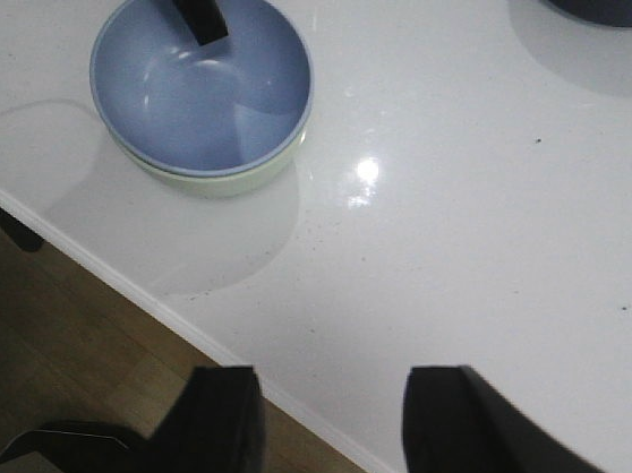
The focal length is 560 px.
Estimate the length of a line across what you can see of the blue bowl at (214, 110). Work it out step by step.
Actual size ≈ 13.2 cm
Edges: (92, 89), (310, 89)
Size in the image = 310 - 92 = 218 px
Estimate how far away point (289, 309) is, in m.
0.363
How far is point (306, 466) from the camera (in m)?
1.022
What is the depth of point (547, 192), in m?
0.406
